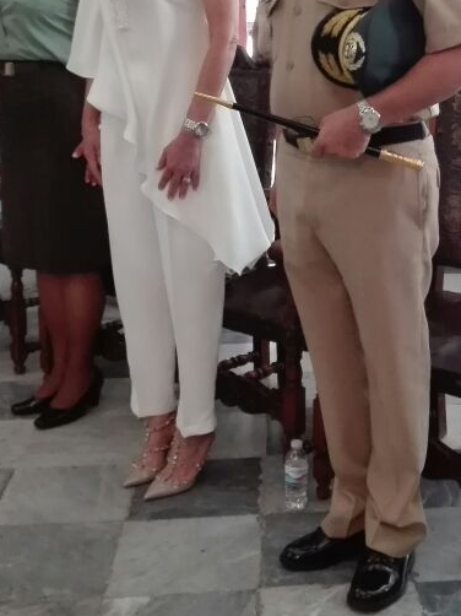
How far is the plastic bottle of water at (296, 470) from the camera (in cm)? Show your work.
Edges: (296, 438), (296, 512)
Real size ≈ 17.5 cm
Apparent size = 512 − 438 = 74 px
Focal length ≈ 1020 px
Distance = focal length × real size ÷ apparent size = 1020 × 17.5 ÷ 74 = 241.2 cm
